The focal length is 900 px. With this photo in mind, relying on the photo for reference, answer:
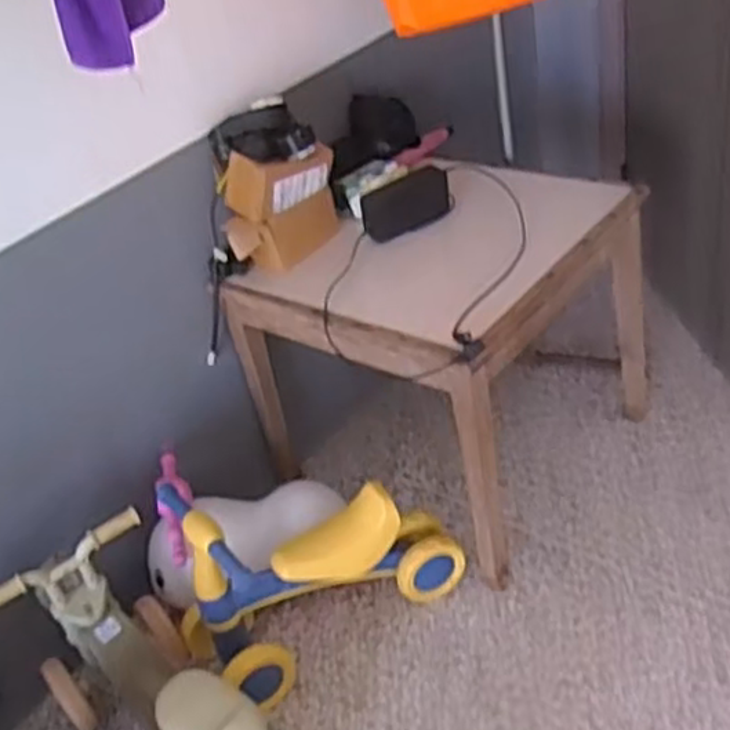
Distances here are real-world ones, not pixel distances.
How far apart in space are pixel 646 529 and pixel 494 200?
770 mm

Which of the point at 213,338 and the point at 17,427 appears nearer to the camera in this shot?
the point at 17,427

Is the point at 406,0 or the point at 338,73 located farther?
the point at 338,73

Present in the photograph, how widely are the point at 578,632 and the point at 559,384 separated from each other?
803mm

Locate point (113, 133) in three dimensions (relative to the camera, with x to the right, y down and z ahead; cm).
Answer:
(-48.7, -44.9, 176.4)

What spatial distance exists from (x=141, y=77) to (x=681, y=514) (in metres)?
1.433

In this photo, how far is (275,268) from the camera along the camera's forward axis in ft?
5.972

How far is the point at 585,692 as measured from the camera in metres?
1.610

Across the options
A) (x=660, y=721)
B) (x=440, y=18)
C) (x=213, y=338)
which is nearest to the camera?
(x=660, y=721)

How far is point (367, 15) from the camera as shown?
1.998 metres

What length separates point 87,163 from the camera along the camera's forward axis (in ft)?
5.722

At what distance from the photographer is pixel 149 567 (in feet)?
5.998

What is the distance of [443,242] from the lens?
1.852m

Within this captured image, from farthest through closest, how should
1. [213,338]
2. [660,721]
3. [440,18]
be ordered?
1. [213,338]
2. [440,18]
3. [660,721]

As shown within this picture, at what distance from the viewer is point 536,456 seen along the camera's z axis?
2.128m

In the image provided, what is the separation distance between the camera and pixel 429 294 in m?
1.840

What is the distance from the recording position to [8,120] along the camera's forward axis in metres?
1.623

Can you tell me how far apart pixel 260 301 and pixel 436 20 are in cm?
63.2

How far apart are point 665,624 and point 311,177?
110.0 cm

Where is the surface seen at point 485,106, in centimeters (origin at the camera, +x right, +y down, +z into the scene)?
(27.8, -59.4, 209.5)

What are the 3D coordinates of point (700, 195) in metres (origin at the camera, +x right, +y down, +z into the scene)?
(0.795, -0.400, 2.138)

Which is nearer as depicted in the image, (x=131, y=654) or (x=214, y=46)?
(x=131, y=654)

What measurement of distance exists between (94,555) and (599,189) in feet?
3.929
